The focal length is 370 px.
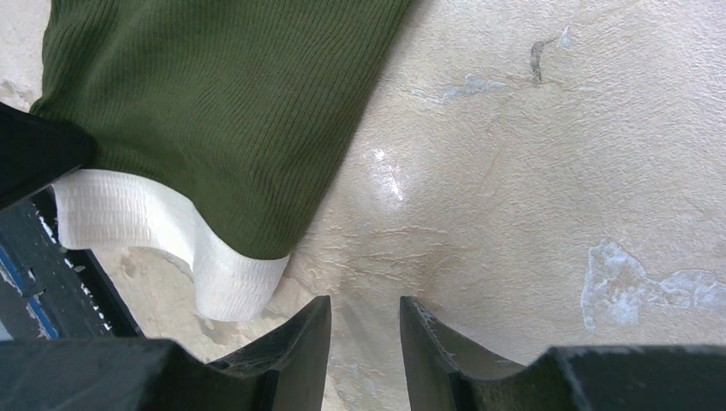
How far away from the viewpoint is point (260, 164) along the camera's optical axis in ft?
0.450

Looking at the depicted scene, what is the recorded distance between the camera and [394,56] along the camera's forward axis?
0.126 metres

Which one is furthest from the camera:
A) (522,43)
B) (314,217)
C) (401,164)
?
(314,217)

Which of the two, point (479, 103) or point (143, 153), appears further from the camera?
point (143, 153)

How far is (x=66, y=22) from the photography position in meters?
0.156

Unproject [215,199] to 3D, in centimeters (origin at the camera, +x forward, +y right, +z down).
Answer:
(15.3, -6.4, -0.4)

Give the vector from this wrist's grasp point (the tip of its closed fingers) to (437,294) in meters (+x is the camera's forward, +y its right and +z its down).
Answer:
(0.000, 0.029, -0.002)

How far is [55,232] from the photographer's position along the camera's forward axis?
0.755 ft

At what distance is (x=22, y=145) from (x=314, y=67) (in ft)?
0.370

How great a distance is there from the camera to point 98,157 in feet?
0.539

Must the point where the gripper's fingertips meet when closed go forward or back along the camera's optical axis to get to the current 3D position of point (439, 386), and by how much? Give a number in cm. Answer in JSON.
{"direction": "back", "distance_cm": 7.1}

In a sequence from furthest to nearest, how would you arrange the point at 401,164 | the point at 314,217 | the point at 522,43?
the point at 314,217 > the point at 401,164 > the point at 522,43

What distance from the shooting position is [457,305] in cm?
14.5

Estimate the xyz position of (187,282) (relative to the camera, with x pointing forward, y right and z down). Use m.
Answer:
(0.201, -0.099, 0.040)

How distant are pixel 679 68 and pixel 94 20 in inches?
8.30

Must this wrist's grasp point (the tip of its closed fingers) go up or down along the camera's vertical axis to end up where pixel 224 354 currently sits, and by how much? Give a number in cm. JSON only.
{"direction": "down", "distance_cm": 4.4}

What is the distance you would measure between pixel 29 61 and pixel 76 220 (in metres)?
0.104

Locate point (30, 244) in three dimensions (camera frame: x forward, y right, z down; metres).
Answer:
(0.241, -0.223, 0.023)

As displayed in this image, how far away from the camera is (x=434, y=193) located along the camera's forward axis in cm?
13.5

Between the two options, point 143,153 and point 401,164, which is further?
point 143,153

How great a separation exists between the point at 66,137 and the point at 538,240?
190 mm

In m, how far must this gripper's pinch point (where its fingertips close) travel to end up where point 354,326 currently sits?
0.026

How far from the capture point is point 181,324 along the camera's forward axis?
0.213 m

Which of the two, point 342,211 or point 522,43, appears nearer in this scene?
point 522,43

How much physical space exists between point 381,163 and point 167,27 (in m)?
0.099

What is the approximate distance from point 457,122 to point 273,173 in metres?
0.069

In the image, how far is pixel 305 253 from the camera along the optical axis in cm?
16.5
